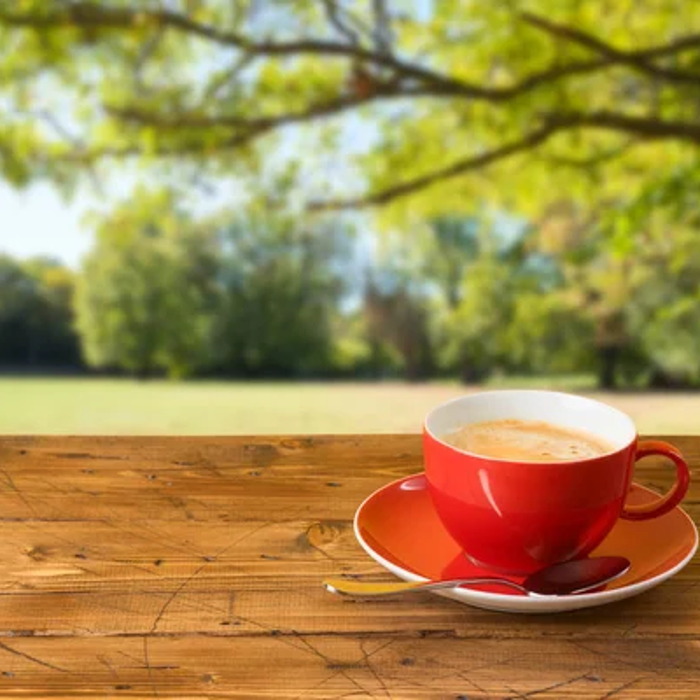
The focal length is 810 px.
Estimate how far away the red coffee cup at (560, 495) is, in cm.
54.0
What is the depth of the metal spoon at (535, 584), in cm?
53.0
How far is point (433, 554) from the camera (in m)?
0.594
